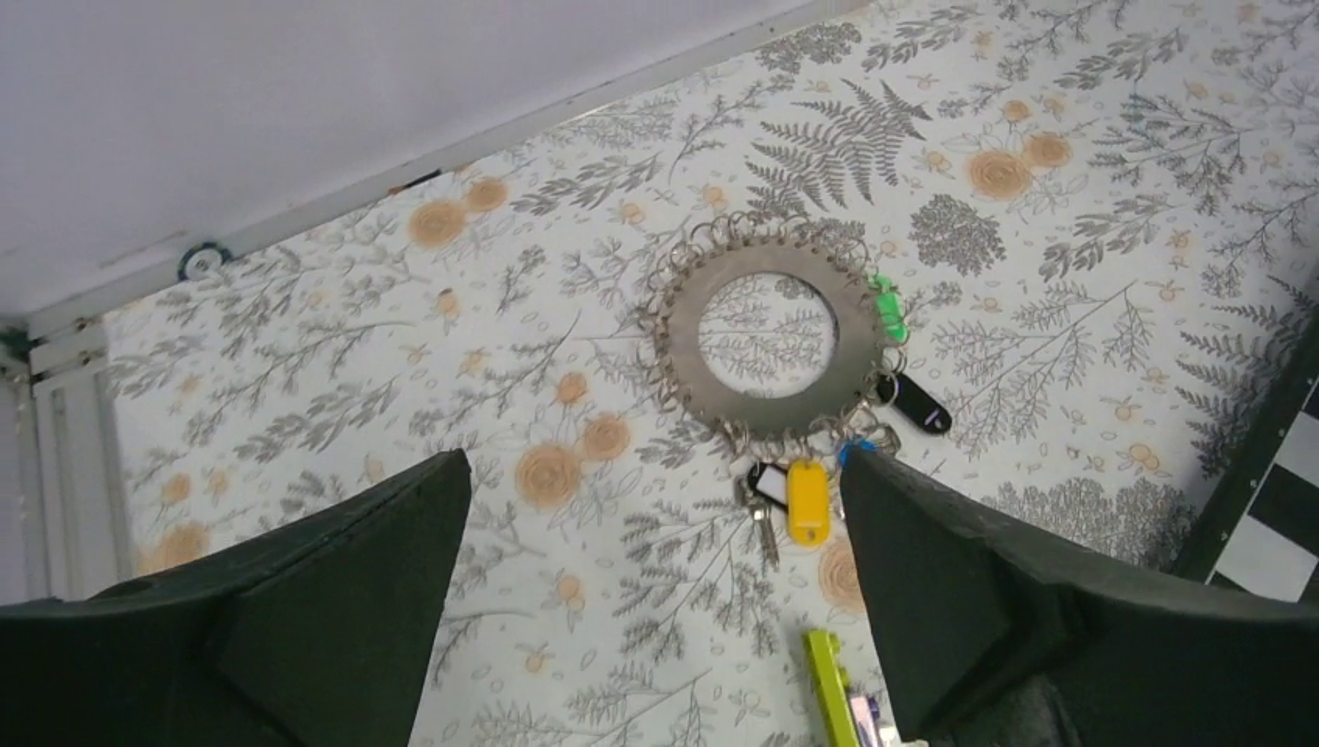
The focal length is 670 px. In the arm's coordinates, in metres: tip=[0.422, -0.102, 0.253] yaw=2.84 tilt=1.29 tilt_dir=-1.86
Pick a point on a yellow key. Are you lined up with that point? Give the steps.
Yellow key: at (808, 478)
Where the gripper would land if it went straight down: (689, 592)
Offset right in the image ≈ 0.067 m
Offset up in the image ≈ 0.060 m
Image right, in the arm's axes = (cos(yaw), sin(yaw)) = (cos(2.84), sin(2.84)) = (-0.955, 0.297)
Image up, in the arm's axes = (-sin(yaw), cos(yaw)) = (-0.297, -0.955)
Move = offset right × image right + offset up × image up = 0.067 × (-0.955, 0.297) + 0.060 × (-0.297, -0.955) = (-0.082, -0.037) m
Goal = tip + move = (0.422, -0.102) + (-0.082, -0.037) = (0.340, -0.139) m
Distance to move = √((-0.082)² + (-0.037)²) = 0.090 m
Lined up (within 0.02 m)? 0.090 ≥ 0.02, so no
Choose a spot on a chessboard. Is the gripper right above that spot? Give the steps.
Chessboard: at (1252, 543)
Where the gripper would land if it went straight down: (689, 592)
Offset right in the image ≈ 0.286 m
Offset up in the image ≈ 0.017 m
Image right, in the arm's axes = (cos(yaw), sin(yaw)) = (cos(2.84), sin(2.84)) = (-0.955, 0.297)
Image up, in the arm's axes = (-sin(yaw), cos(yaw)) = (-0.297, -0.955)
Move = offset right × image right + offset up × image up = 0.286 × (-0.955, 0.297) + 0.017 × (-0.297, -0.955) = (-0.278, 0.069) m
Goal = tip + move = (0.422, -0.102) + (-0.278, 0.069) = (0.144, -0.033) m
Distance to move = √((-0.278)² + 0.069²) = 0.286 m
Lined up (within 0.02 m)? 0.286 ≥ 0.02, so no
